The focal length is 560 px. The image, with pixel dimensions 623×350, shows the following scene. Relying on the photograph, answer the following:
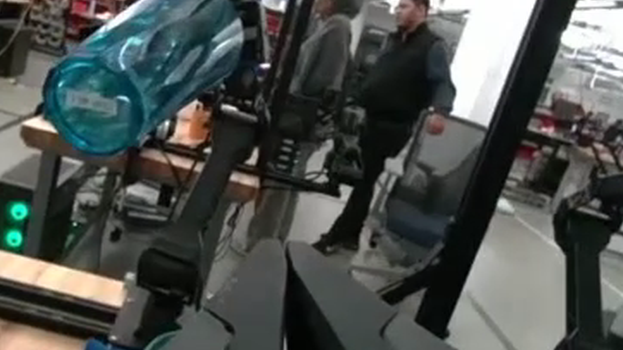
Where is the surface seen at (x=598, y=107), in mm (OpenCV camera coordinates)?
(2300, -546, 4819)

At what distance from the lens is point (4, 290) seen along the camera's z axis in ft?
2.490

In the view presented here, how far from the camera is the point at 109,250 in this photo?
256.0cm

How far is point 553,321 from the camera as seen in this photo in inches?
141.27

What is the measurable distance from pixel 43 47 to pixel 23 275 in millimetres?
5119

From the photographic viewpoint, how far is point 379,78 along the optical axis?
3.222 m

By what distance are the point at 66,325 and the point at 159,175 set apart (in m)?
1.025

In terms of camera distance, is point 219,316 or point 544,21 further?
point 544,21

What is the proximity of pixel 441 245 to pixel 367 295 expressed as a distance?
706 millimetres

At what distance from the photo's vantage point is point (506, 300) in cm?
368.7

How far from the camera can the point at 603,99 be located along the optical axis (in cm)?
478.7

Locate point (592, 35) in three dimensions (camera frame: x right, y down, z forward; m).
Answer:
(2.233, -1.120, 4.753)

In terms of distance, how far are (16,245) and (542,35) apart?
201.6cm

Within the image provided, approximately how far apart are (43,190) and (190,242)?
1348mm

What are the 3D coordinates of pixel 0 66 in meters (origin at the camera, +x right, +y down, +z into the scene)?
(-3.073, -1.077, 5.160)

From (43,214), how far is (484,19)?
12.462ft

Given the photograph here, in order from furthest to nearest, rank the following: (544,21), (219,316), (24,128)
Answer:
(24,128) → (544,21) → (219,316)

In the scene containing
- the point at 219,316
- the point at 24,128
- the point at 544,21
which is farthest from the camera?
the point at 24,128

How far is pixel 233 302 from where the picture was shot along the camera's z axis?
0.076 m

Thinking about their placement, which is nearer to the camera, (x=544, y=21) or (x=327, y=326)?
(x=327, y=326)

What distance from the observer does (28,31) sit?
5.089 meters

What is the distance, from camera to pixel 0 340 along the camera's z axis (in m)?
0.678
